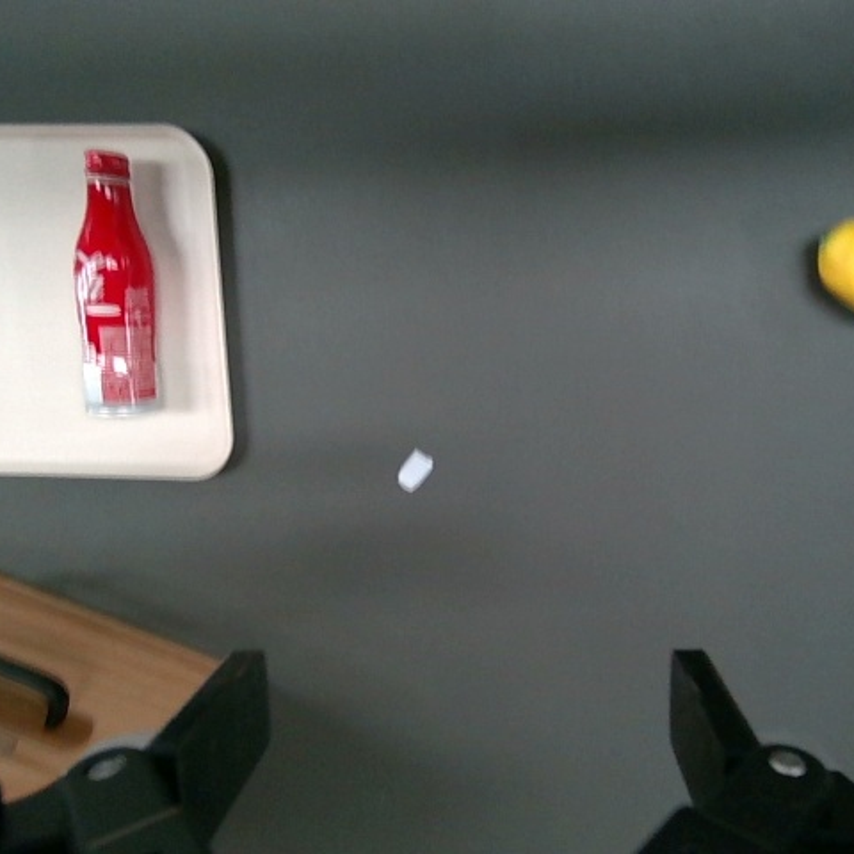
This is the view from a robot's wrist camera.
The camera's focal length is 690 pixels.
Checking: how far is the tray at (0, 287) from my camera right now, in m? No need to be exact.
Approximately 0.54 m.

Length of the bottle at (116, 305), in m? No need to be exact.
Approximately 0.19 m.

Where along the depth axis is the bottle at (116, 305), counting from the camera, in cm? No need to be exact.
Approximately 50 cm.

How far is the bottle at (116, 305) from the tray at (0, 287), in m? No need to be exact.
Approximately 0.12 m.

